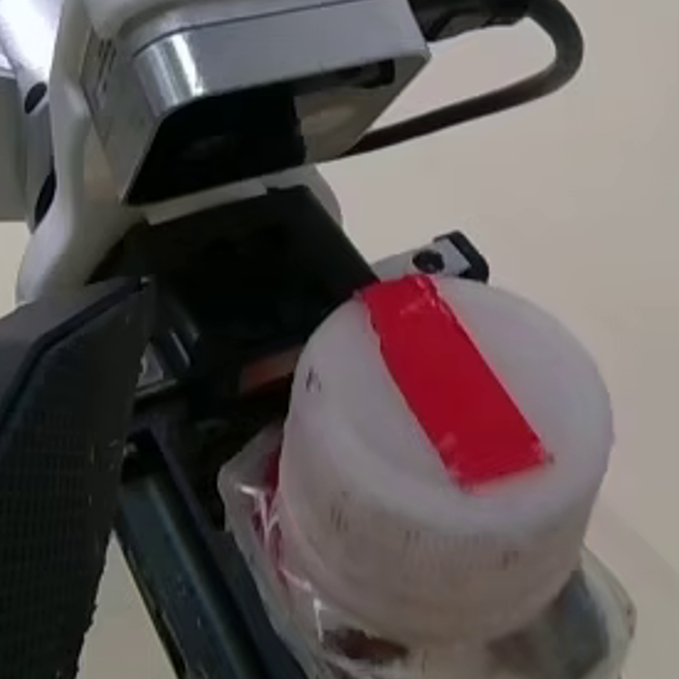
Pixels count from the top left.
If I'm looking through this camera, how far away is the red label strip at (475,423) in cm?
Approx. 11.3 cm
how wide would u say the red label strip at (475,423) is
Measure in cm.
Approx. 1.1 cm
